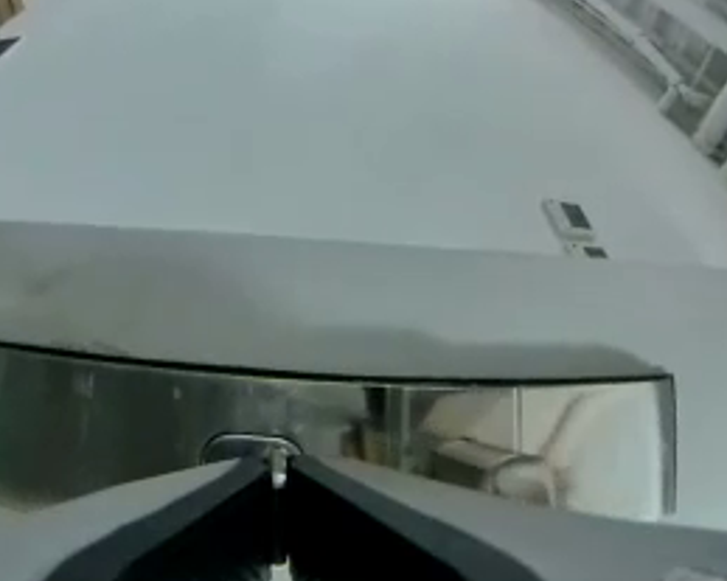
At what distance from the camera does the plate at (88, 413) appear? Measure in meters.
0.121 m

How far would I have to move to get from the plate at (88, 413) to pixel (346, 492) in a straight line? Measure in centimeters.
9.3 cm

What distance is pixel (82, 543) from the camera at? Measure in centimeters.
6.1 cm

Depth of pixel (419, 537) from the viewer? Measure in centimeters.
7.5 cm

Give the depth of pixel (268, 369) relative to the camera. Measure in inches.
5.7 in

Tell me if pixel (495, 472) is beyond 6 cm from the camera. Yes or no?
yes

